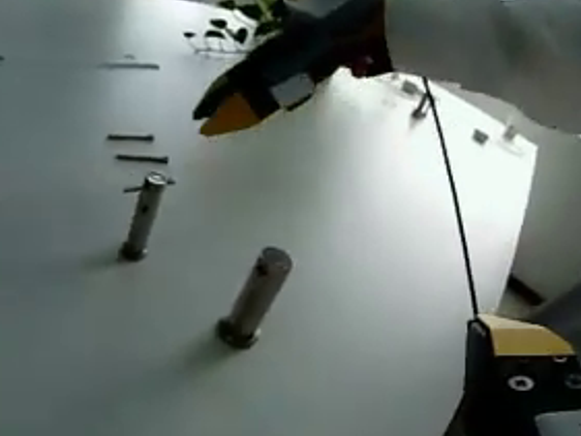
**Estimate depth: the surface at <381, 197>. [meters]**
0.545 m.

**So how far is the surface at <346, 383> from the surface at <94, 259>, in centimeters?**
18.2 cm.

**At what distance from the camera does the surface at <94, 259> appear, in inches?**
10.4 in.

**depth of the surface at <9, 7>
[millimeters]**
593 mm.

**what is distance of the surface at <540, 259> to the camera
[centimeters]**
225.7 cm.

